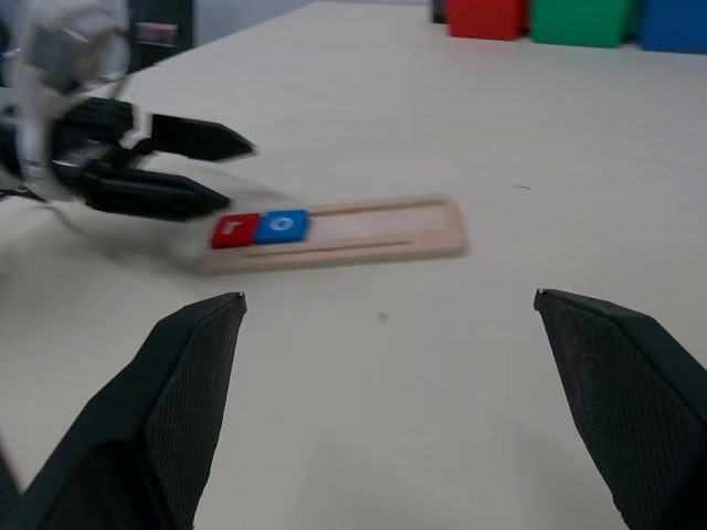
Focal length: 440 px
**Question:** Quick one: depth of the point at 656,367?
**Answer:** Its depth is about 6.4 cm.

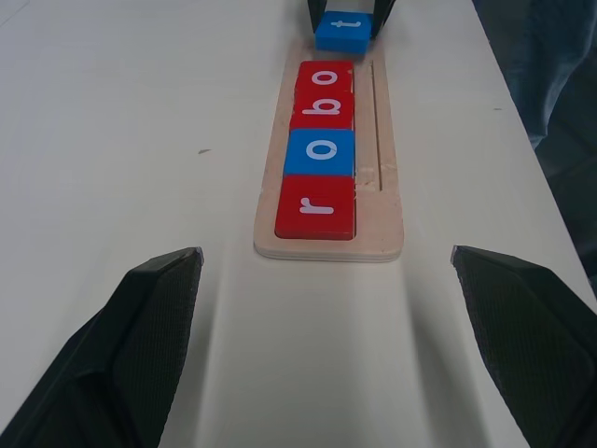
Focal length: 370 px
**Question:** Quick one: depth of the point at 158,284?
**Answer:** Its depth is about 7.5 cm.

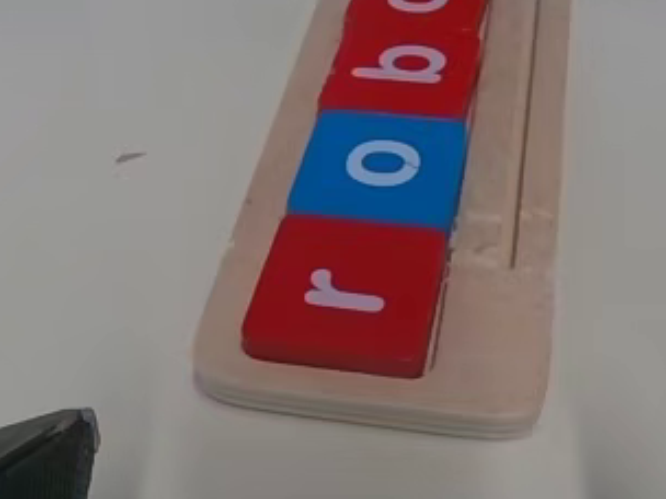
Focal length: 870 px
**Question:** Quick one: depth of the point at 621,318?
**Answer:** Its depth is about 16.3 cm.

